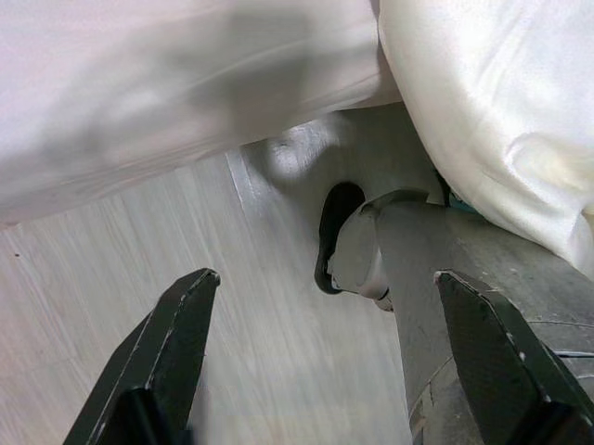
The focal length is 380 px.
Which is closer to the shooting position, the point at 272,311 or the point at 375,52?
the point at 375,52

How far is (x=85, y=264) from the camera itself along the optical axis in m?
0.63

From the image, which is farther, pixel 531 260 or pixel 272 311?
pixel 272 311

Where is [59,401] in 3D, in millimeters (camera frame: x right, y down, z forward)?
(-432, 332, 678)

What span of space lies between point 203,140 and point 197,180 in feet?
1.35

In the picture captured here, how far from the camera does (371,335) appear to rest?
2.253 ft

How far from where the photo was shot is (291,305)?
664 mm

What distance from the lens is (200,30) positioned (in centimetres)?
16.5

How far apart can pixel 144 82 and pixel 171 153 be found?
0.151ft

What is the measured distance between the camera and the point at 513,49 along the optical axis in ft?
0.45

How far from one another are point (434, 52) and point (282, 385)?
0.67 meters

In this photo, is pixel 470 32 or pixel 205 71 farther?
pixel 205 71

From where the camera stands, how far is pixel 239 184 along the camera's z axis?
0.61m

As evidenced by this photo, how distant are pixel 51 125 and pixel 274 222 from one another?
46.7 cm

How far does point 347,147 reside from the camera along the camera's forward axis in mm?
611

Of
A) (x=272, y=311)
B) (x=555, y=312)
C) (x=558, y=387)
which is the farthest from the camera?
(x=272, y=311)

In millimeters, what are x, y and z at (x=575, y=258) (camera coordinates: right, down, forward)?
(123, 18, 167)

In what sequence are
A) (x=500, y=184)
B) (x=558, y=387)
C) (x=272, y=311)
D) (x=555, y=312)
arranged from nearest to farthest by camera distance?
(x=558, y=387)
(x=555, y=312)
(x=500, y=184)
(x=272, y=311)

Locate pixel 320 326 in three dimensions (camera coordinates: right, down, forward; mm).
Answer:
(39, 193, 677)

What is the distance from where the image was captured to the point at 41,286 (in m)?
0.63

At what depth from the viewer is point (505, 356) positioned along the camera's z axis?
76 mm

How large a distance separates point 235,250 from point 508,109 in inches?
21.00

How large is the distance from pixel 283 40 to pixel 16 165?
5.46 inches
